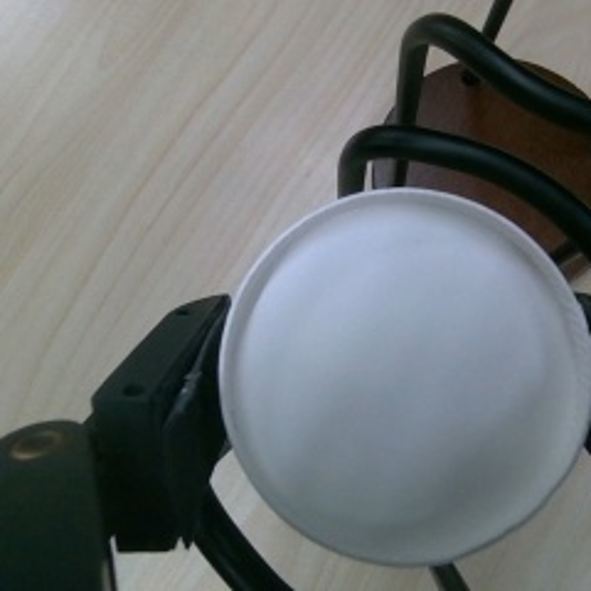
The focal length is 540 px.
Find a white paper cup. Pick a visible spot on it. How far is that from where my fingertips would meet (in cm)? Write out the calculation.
Where the fingertips would meet: pixel (393, 331), depth ≈ 11.4 cm
White paper cup: pixel (407, 353), depth ≈ 7.3 cm
Forward = object depth - fingertip depth = 7.3 - 11.4 = -4.1 cm
Right of the fingertips ≈ -0.1 cm
Down from the fingertips ≈ 0.0 cm
Distance = √(forward² + right² + down²) = √((-4.1)² + (-0.1)² + 0.0²) = 4.1 cm
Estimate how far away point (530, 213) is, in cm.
22.0
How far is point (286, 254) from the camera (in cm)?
7.8
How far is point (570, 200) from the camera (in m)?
0.098
